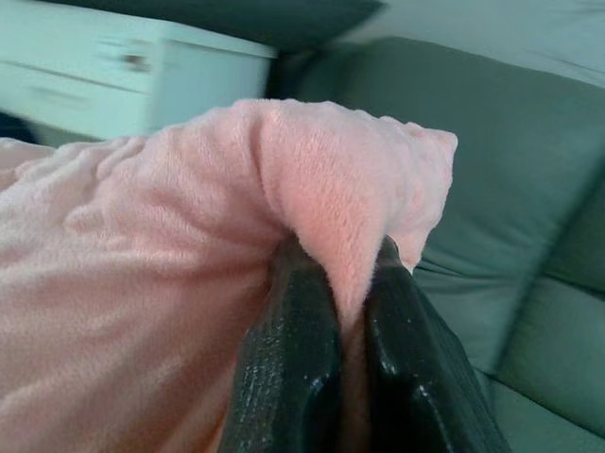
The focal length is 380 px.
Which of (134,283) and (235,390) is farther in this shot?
(134,283)

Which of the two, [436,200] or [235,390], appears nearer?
[235,390]

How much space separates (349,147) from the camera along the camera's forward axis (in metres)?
0.078

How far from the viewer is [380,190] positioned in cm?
7.5

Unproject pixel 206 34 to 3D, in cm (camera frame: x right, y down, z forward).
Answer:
(-17.1, -34.5, 68.5)

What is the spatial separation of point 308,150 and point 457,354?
0.152ft

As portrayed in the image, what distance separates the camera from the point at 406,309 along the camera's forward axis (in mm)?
62

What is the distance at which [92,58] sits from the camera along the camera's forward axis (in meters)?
0.634

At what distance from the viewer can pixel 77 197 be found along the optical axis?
113mm

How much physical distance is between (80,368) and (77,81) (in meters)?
0.718

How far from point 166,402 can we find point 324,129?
6.6 cm

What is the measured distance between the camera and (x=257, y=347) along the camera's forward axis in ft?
0.198

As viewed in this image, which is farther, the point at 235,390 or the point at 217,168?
the point at 217,168

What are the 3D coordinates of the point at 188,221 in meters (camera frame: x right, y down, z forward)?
(-0.028, -0.001, 0.096)

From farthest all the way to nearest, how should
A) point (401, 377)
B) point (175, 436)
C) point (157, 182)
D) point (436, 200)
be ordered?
1. point (436, 200)
2. point (157, 182)
3. point (175, 436)
4. point (401, 377)

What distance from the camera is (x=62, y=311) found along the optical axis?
8.7 centimetres

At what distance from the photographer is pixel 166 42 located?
0.606 m

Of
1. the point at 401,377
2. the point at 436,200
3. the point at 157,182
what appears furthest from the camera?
the point at 436,200

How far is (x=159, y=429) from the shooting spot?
7.7 cm

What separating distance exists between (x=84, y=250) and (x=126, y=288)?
0.018 meters

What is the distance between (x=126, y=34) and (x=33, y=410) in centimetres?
67.3

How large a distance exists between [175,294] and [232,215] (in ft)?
0.076

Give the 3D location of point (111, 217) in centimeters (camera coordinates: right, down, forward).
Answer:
(-5.0, -0.2, 10.1)
